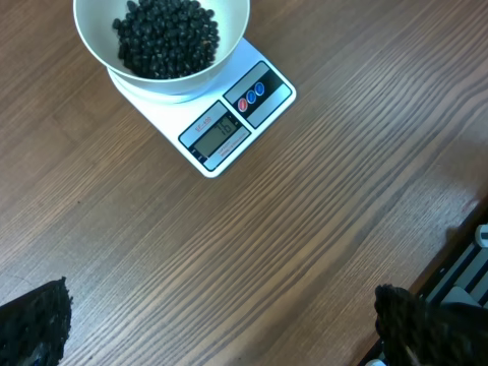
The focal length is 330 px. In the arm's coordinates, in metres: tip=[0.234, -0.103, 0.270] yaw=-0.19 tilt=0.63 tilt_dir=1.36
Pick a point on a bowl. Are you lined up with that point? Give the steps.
Bowl: at (95, 39)
Going straight down, the gripper lands at: (224, 257)
Error right in the picture ≈ -0.130 m
Error up in the picture ≈ 0.210 m
Picture right, in the arm's axes = (cos(yaw), sin(yaw)) = (cos(-0.19), sin(-0.19)) = (0.982, -0.189)
Picture up, in the arm's axes = (-sin(yaw), cos(yaw)) = (0.189, 0.982)
Move = error right * picture right + error up * picture up = -0.130 * (0.982, -0.189) + 0.210 * (0.189, 0.982) = (-0.088, 0.231) m
Target = tip + move = (0.234, -0.103) + (-0.088, 0.231) = (0.146, 0.128) m
Length of the move = sqrt((-0.088)^2 + 0.231^2) = 0.247 m
Lined up (within 0.02 m)? 0.247 >= 0.02, so no
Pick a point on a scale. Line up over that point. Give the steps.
Scale: at (212, 121)
Going straight down, the gripper lands at: (224, 257)
Error right in the picture ≈ -0.016 m
Error up in the picture ≈ 0.152 m
Picture right, in the arm's axes = (cos(yaw), sin(yaw)) = (cos(-0.19), sin(-0.19)) = (0.982, -0.189)
Picture up, in the arm's axes = (-sin(yaw), cos(yaw)) = (0.189, 0.982)
Move = error right * picture right + error up * picture up = -0.016 * (0.982, -0.189) + 0.152 * (0.189, 0.982) = (0.013, 0.152) m
Target = tip + move = (0.234, -0.103) + (0.013, 0.152) = (0.247, 0.049) m
Length of the move = sqrt(0.013^2 + 0.152^2) = 0.153 m
Lined up to begin with (within 0.02 m)? 0.153 >= 0.02, so no
